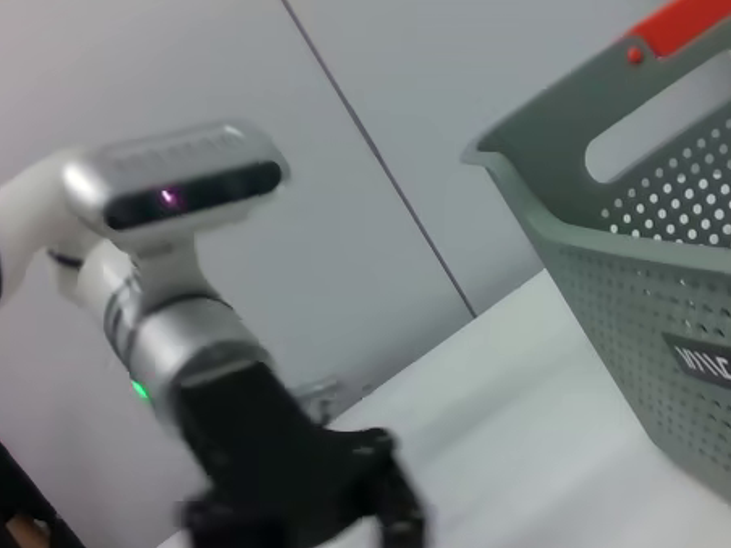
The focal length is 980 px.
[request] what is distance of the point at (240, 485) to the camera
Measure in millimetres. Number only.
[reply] 415
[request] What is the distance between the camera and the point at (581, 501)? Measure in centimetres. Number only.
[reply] 52.0
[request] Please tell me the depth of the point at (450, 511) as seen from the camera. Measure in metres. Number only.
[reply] 0.590
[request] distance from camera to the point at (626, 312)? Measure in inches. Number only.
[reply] 16.0
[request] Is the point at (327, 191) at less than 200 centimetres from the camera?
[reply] yes
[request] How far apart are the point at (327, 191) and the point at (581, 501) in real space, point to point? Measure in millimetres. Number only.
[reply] 430
